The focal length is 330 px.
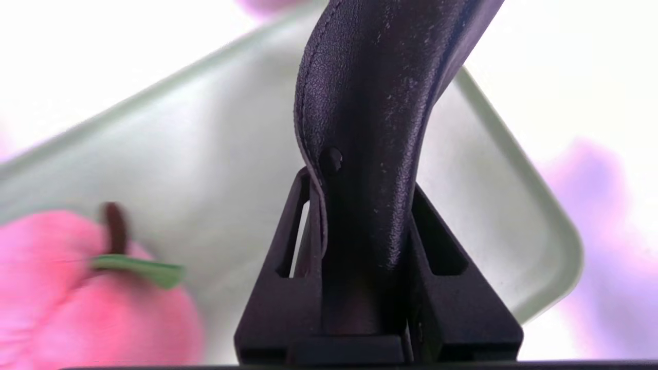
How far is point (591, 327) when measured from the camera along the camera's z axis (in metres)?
0.230

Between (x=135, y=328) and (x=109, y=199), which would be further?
(x=109, y=199)

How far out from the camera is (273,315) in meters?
0.071

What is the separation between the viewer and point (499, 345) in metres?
0.066

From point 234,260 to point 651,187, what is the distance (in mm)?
309

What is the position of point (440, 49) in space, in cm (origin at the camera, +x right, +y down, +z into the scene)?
(2.6, -3.2, 7.6)

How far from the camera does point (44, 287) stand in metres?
0.134

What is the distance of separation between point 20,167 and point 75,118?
0.046 m

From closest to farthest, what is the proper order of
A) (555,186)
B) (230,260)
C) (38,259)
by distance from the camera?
(38,259) → (230,260) → (555,186)

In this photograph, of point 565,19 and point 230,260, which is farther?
point 565,19

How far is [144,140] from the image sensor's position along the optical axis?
228 millimetres

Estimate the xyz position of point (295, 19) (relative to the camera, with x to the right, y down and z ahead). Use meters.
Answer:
(-0.025, -0.124, 0.245)

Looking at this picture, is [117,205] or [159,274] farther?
[117,205]

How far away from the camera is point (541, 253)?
0.234m

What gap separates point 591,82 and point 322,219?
276 mm

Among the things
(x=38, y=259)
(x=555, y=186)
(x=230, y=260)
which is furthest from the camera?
(x=555, y=186)

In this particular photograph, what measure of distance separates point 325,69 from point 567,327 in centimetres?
25.7

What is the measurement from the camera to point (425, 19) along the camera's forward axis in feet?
0.246

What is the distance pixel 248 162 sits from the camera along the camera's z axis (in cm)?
23.0

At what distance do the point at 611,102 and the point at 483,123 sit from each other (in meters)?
0.106

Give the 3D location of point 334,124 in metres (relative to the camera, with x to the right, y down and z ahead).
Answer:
(0.002, -0.016, 0.086)

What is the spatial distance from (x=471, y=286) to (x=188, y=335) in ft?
0.461

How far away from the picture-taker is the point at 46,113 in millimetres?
230
